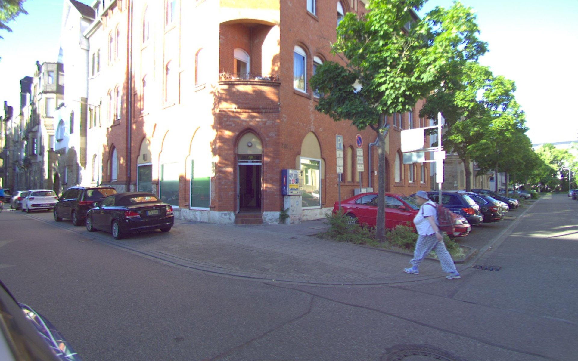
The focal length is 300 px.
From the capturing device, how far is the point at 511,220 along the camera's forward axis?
15811 mm

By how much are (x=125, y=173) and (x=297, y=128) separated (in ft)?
36.4

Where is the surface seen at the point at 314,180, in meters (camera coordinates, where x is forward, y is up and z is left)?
(14.30, -0.06, -1.42)

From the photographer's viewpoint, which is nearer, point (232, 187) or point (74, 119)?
point (232, 187)

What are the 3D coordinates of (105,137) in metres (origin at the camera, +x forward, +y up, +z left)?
(20.00, 2.70, 11.91)

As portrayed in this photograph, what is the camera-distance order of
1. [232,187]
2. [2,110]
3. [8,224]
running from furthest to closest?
[2,110], [8,224], [232,187]

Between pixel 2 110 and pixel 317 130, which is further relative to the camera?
pixel 2 110

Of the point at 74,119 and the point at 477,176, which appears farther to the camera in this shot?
the point at 477,176

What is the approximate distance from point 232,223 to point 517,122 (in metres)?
16.4

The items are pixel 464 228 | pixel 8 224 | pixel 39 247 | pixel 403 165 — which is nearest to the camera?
pixel 464 228

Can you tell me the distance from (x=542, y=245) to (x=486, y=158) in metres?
21.4

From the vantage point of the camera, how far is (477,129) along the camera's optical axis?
16.9 meters

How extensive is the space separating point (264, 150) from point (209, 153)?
2333 mm

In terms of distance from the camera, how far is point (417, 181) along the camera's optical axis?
2408 cm

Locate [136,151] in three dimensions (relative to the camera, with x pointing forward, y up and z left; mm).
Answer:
(17234, 1554, 8477)

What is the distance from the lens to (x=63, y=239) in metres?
9.79

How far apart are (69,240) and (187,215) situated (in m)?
4.66

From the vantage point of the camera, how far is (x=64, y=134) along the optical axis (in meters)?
27.0

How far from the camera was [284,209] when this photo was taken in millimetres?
12214

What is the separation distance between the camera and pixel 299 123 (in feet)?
43.4

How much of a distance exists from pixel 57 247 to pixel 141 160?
9.33 metres

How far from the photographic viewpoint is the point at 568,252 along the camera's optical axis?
764 centimetres

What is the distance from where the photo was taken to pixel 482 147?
1605 centimetres
